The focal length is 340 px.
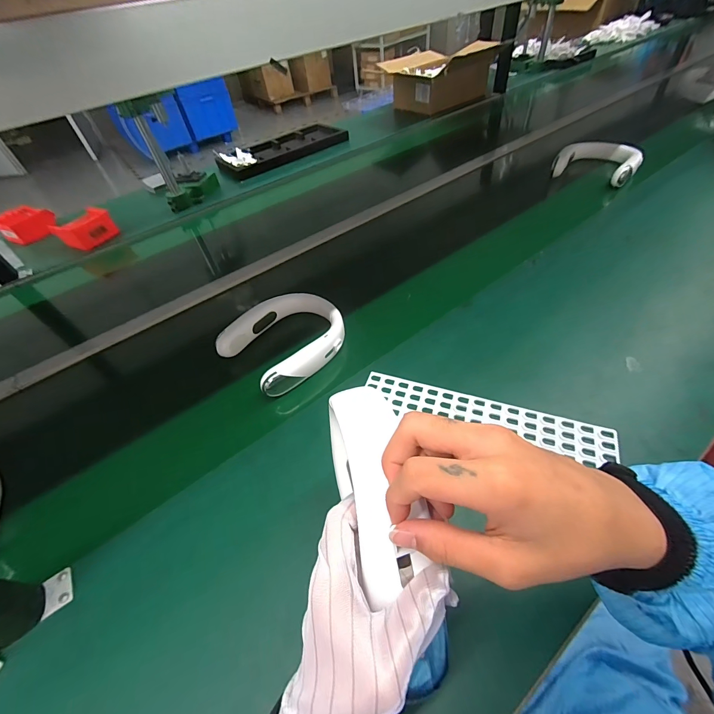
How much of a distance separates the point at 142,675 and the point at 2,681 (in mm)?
141

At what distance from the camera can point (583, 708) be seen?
0.38 metres

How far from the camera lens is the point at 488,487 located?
15.4cm

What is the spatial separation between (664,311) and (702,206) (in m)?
0.45

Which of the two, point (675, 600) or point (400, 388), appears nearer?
point (675, 600)

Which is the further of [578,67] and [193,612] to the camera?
[578,67]

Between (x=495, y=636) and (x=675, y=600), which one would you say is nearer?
(x=675, y=600)

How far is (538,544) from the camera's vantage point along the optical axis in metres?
0.16

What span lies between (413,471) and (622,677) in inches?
19.51

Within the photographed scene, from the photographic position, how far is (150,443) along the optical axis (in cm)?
49.4

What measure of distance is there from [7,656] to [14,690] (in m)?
0.03

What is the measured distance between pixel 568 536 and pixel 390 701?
11.7 centimetres

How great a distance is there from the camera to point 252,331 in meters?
0.61

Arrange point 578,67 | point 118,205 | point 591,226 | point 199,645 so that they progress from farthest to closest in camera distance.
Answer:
1. point 578,67
2. point 118,205
3. point 591,226
4. point 199,645

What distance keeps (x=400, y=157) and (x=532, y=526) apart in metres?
1.69

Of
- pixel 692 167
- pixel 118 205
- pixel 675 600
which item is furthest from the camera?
pixel 118 205

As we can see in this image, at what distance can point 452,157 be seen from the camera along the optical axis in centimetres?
163.8

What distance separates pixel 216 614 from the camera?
1.223 feet

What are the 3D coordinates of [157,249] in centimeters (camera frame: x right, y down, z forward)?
(-63.1, -34.1, 105.9)

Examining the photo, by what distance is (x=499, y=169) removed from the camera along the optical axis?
6.937 ft

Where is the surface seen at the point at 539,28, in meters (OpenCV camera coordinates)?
(0.948, -1.702, 1.736)

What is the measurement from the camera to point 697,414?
451mm

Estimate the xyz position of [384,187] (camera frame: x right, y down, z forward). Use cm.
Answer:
(13.1, -80.1, 158.6)
